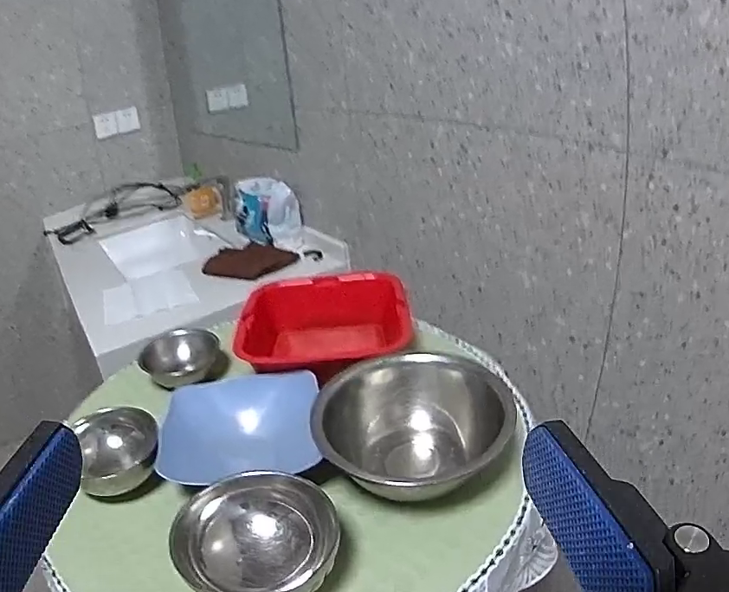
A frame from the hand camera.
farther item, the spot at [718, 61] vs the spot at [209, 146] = The spot at [209, 146].
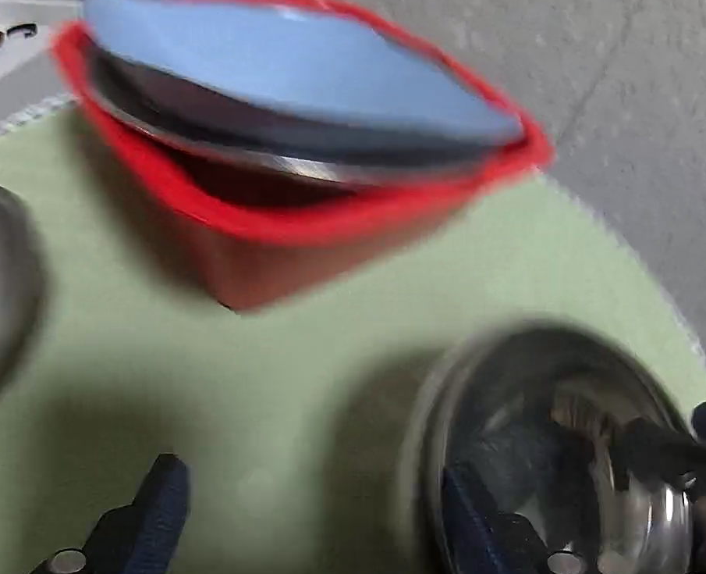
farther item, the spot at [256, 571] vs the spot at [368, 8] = The spot at [368, 8].
